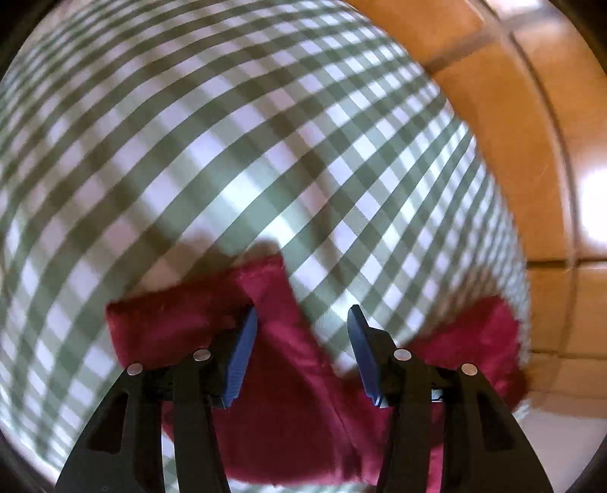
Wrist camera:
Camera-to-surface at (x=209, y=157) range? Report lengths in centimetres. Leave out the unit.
10.2
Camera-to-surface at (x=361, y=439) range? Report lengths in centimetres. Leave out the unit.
12.0
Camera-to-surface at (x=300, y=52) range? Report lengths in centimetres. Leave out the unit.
12.4
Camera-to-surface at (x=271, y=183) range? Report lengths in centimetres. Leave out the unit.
11.6
